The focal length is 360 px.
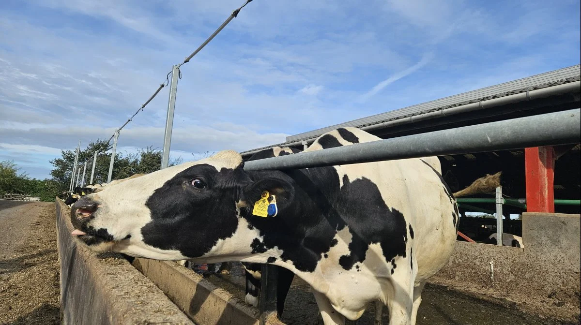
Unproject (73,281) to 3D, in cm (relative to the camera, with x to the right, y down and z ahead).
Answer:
(-201, 110, 329)

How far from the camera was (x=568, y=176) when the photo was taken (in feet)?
30.0

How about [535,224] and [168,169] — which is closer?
[168,169]

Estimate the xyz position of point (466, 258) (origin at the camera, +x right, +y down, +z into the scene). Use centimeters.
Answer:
(299, 163, 602)

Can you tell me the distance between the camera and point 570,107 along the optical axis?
5.92 metres

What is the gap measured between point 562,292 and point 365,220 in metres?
3.95

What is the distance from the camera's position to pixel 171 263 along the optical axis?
4344mm

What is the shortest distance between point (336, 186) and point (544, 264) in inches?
161

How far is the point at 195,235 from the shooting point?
7.34 feet

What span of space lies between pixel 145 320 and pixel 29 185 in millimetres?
63599

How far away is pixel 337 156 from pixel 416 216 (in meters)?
1.79

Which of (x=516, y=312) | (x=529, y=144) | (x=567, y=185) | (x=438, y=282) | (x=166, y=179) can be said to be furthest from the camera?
(x=567, y=185)

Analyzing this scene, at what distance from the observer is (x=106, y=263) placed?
8.98ft

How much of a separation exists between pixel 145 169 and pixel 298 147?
10544 millimetres

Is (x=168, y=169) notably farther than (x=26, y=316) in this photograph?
No

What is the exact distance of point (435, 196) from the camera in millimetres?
3650

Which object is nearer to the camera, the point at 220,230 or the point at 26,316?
the point at 220,230

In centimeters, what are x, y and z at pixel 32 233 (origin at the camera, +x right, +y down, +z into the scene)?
(-791, 219, 1091)

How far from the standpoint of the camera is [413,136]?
1.27 meters

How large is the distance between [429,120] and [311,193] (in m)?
4.87

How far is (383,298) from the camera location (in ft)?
8.87

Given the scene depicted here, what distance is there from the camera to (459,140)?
112 centimetres

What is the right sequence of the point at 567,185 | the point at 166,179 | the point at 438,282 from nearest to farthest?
the point at 166,179 < the point at 438,282 < the point at 567,185
